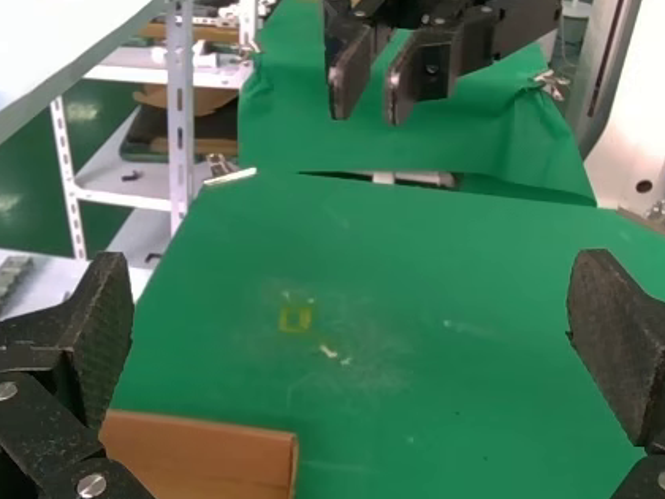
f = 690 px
- If I drew a straight line from pixel 661,11 to pixel 225,73, how long would it be in m? A rough figure will do.
- 1.13 m
- Compute the depth of pixel 450,138 in camera coordinates. Give it in m. A rough figure will do.
- 1.46 m
- How far back from the lens is pixel 211,304 in m? A rough figure will do.
- 0.72 m
- How far is pixel 331,314 located from pixel 211,304 in m? A rough figure will do.
- 0.13 m
- What's the depth to pixel 661,11 in m? A rough figure will do.
- 1.78 m
